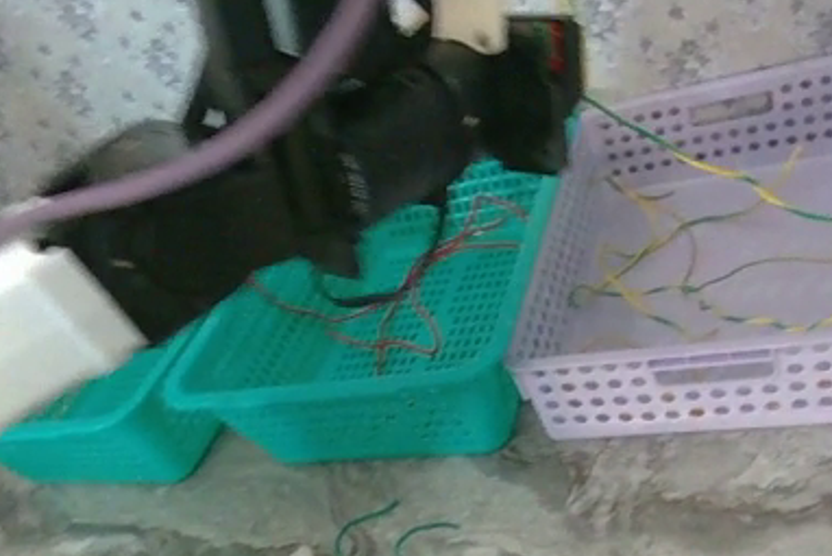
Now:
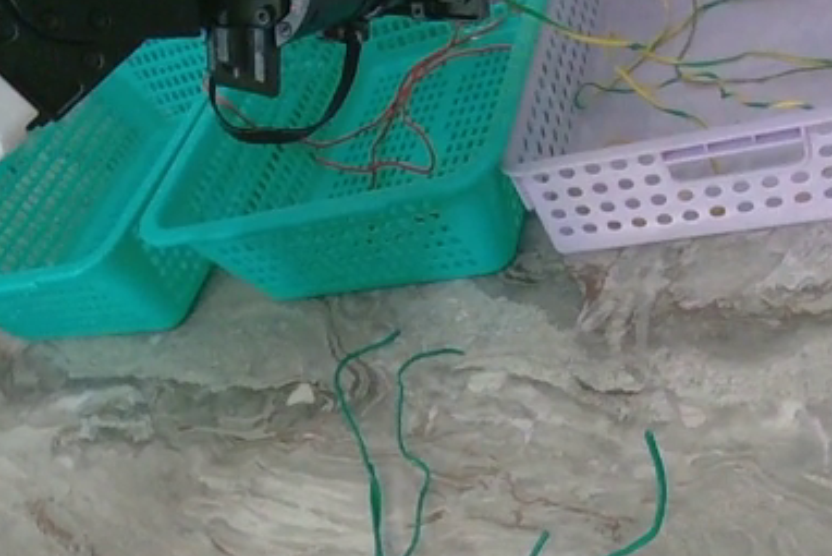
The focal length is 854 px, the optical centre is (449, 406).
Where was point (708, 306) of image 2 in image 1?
[687, 498]
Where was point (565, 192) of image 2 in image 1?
[559, 387]
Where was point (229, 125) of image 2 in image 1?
[253, 299]
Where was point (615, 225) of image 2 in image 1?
[603, 418]
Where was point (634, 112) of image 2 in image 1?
[622, 314]
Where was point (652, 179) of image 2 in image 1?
[638, 382]
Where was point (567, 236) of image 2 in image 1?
[559, 424]
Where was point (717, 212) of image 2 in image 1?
[696, 414]
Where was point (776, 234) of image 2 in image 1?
[749, 436]
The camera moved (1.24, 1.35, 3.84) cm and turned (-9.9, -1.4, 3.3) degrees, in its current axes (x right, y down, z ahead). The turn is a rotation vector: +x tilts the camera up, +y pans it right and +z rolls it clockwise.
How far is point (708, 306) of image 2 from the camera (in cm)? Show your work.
In image 1: (687, 498)
Lens distortion: small
With the camera's turn undone = (687, 498) rotated by (9.9, 1.4, -3.3) degrees = (710, 336)
Shift in y = 336 - 306 = 30 px
Pixels from centre = 336 - 406 = -70 px
Depth = (focal length × move down - pixels from centre × move ahead) / shift = (854 × 1.35 - (-70) × 3.84) / 30 = (1152.9 - (-268.8)) / 30 = 1421.7 / 30 = 47.4 cm
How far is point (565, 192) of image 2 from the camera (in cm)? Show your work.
In image 1: (559, 387)
Lens distortion: small
With the camera's turn undone = (559, 387) rotated by (9.9, 1.4, -3.3) degrees = (577, 230)
Shift in y = 230 - 192 = 38 px
Pixels from centre = 230 - 406 = -176 px
Depth = (focal length × move down - pixels from centre × move ahead) / shift = (854 × 1.35 - (-176) × 3.84) / 38 = (1152.9 - (-675.84)) / 38 = 1828.74 / 38 = 48.1 cm
